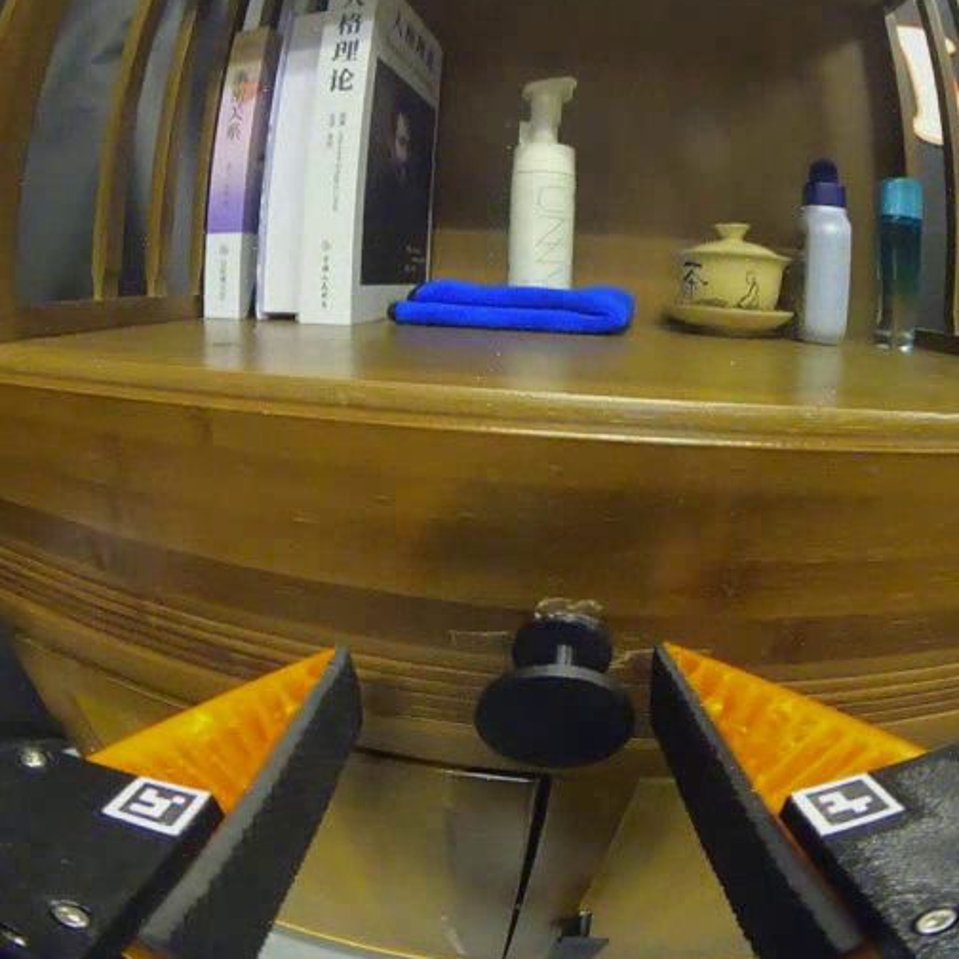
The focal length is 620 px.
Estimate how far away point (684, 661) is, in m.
0.13
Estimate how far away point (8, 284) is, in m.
0.22
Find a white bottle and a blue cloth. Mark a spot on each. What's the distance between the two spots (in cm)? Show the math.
White bottle: pixel (541, 158), depth ≈ 39.3 cm
Blue cloth: pixel (450, 301), depth ≈ 36.9 cm
Offset in the image plane ≈ 13.2 cm
Depth offset = 39.3 - 36.9 = 2.4 cm
Total distance = sqrt(offset in the image plane^2 + depth offset^2) = sqrt(13.2^2 + 2.4^2) = 13.4 cm
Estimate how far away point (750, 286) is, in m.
0.37
